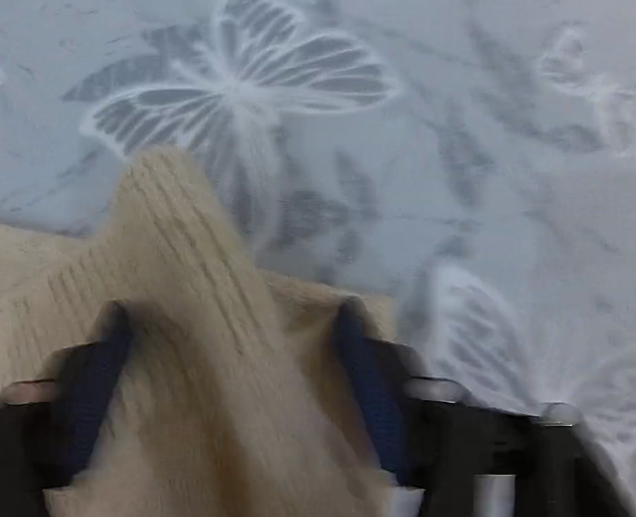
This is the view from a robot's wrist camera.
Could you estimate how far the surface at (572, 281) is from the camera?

141 millimetres

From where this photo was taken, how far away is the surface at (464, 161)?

155 millimetres

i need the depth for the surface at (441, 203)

151 millimetres

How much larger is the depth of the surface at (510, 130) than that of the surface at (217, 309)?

42 millimetres

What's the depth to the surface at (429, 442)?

74 millimetres

